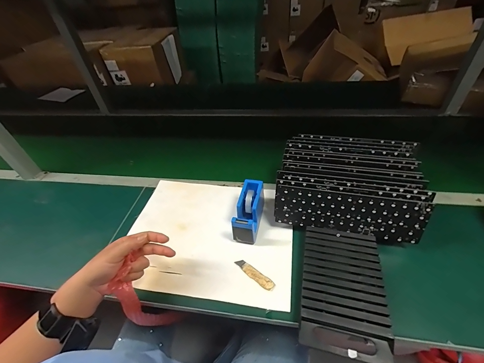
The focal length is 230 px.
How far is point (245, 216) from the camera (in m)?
0.495
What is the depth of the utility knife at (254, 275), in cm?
45.6
